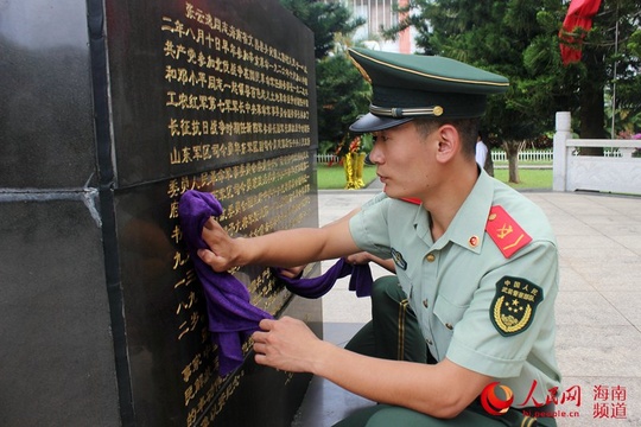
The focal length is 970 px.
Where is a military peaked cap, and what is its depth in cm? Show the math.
Pixel: (421, 88)
Endpoints: (372, 88), (507, 88)
Apparent size = 507 − 372 = 135 px
Actual size ≈ 25.3 cm
Distance = focal length × actual size / apparent size = 970 × 25.3 / 135 = 181.8 cm
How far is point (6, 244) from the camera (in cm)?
169.3
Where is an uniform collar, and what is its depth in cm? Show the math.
Pixel: (463, 218)
Endpoints: (432, 246), (493, 193)
Apparent size = √((493 − 432)² + (246 − 193)²) = 81 px
Actual size ≈ 15.1 cm
Distance = focal length × actual size / apparent size = 970 × 15.1 / 81 = 180.8 cm
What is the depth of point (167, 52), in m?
1.753
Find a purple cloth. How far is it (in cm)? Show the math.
Pixel: (219, 285)
Endpoints: (190, 190), (240, 363)
Apparent size = √((240 − 190)² + (363 − 190)²) = 180 px
Actual size ≈ 33.9 cm
Distance = focal length × actual size / apparent size = 970 × 33.9 / 180 = 182.7 cm
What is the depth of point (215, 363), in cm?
187.5
